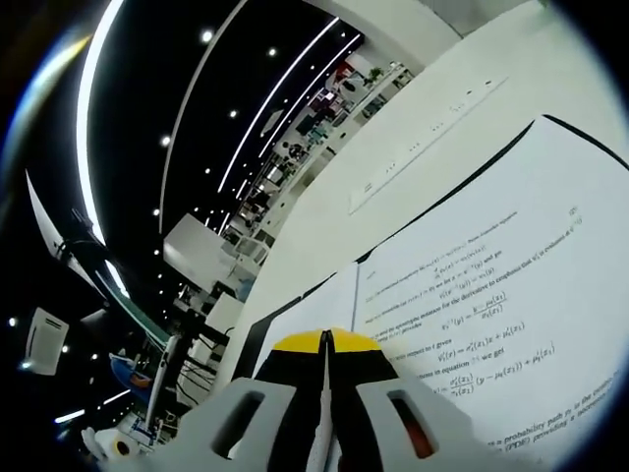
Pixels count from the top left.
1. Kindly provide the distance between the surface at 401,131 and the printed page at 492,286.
Roughly 358 mm in a straight line.
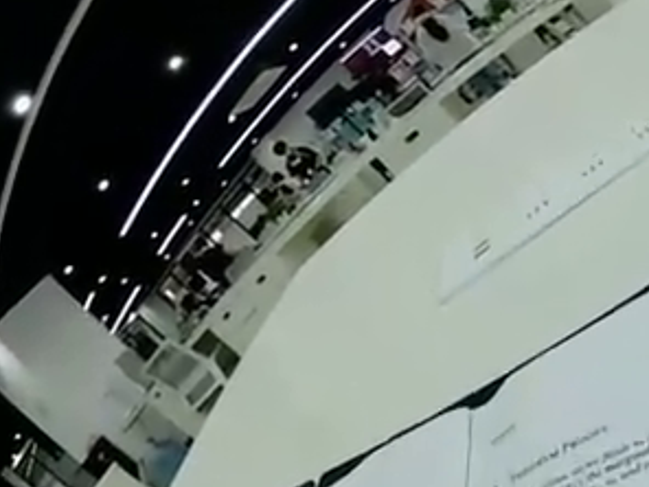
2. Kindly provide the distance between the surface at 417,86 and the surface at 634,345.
Roughly 4103 mm in a straight line.
